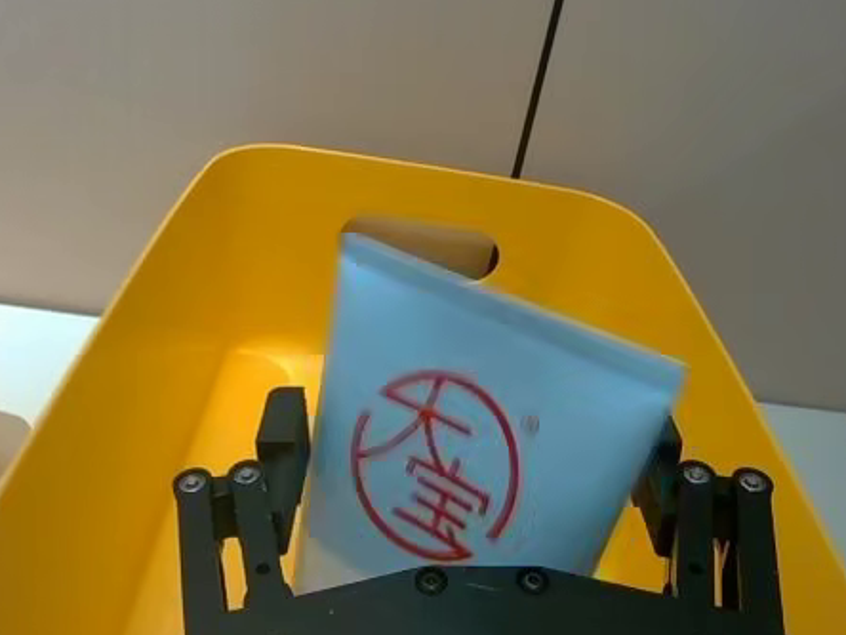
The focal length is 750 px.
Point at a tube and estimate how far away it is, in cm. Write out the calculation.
Pixel: (479, 412)
Edges: (318, 408), (649, 452)
Size in the image = √((649 − 318)² + (452 − 408)²) = 334 px
Real size ≈ 6.8 cm
Distance = focal length × real size / size in the image = 750 × 6.8 / 334 = 15.3 cm
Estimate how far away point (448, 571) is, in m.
0.122
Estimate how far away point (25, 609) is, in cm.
17.9
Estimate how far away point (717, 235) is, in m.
0.387
